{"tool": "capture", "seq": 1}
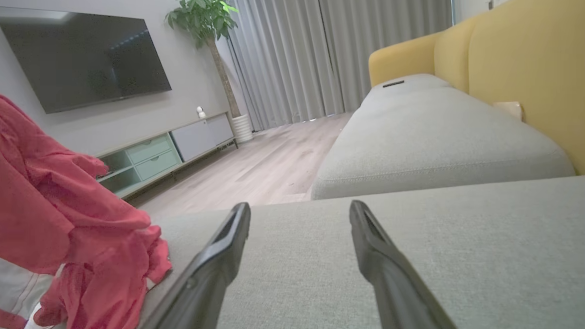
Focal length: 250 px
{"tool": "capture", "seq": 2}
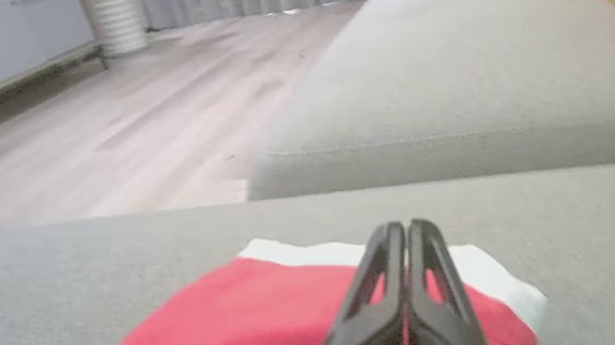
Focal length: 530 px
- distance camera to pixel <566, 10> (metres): 0.8
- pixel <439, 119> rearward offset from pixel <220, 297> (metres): 0.3
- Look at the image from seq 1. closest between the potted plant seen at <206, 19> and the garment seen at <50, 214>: garment
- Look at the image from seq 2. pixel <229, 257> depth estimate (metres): 0.3
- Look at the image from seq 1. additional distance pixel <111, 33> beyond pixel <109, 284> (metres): 2.0
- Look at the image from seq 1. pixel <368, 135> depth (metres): 0.8
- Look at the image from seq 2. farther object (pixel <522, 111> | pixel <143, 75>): pixel <143, 75>
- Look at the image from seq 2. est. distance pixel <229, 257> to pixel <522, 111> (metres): 0.4
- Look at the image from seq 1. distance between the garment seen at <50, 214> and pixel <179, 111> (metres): 3.0
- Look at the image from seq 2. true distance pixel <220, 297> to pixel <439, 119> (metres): 0.4
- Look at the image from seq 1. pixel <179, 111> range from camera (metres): 3.0
